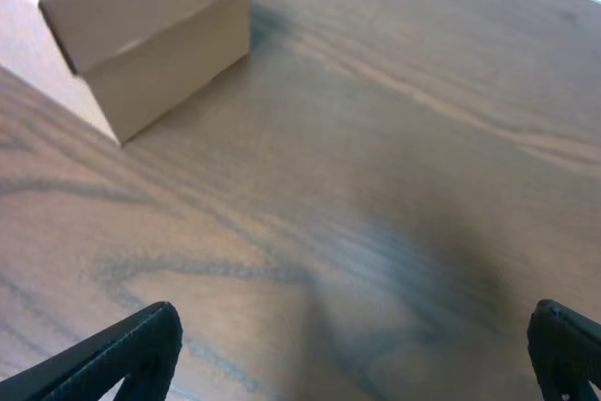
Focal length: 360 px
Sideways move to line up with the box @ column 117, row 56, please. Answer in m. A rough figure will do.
Something like 0.13 m to the left.
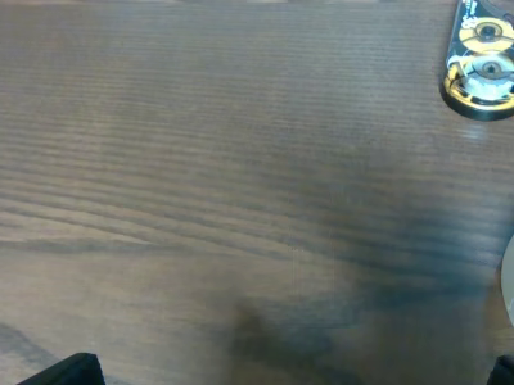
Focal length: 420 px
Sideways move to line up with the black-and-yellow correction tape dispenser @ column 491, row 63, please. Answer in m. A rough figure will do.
Something like 0.10 m to the right.
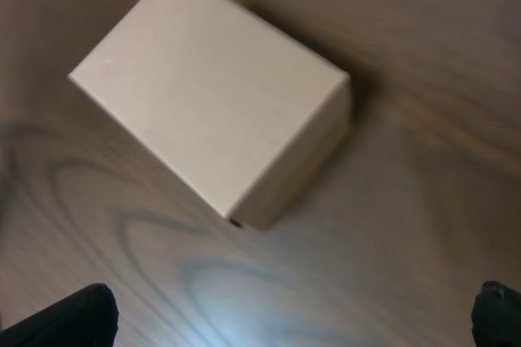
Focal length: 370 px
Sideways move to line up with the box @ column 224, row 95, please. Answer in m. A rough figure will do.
Something like 0.05 m to the left.
